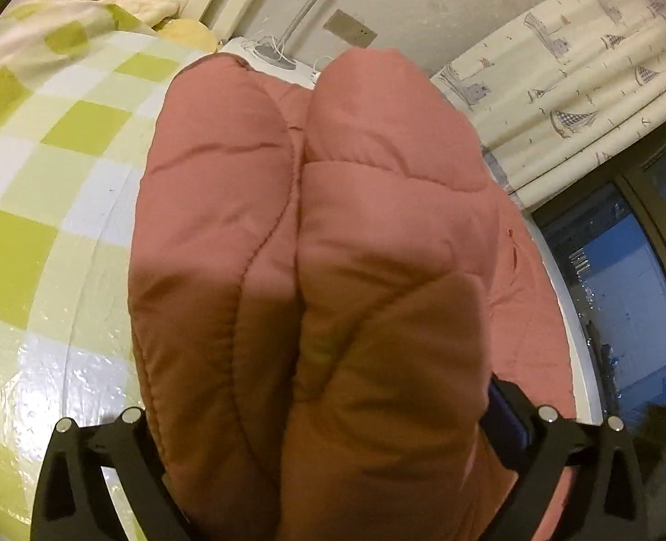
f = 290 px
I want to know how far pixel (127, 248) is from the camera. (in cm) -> 11.6 cm
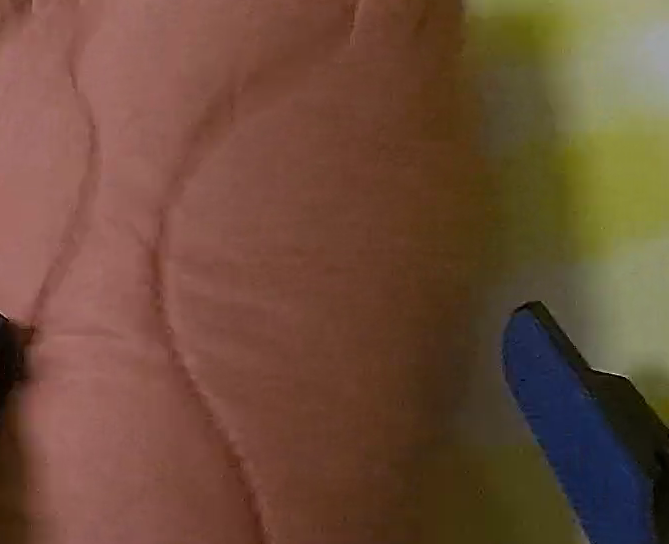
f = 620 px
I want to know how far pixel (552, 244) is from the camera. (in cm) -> 19.0 cm
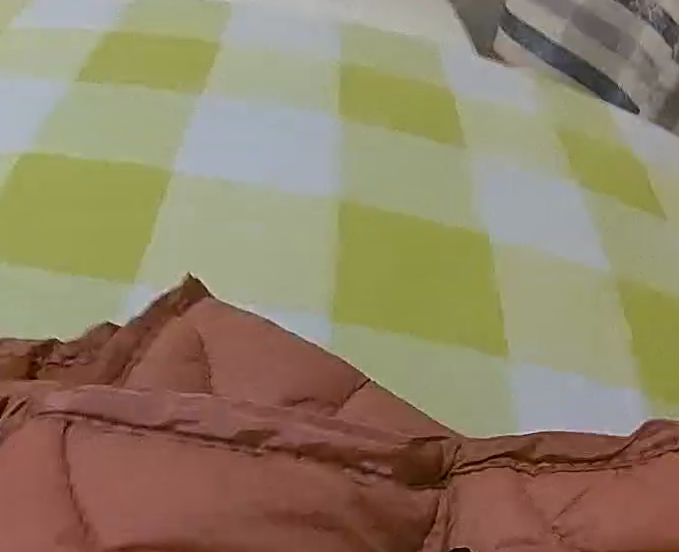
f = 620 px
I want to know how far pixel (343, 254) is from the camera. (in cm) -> 19.8 cm
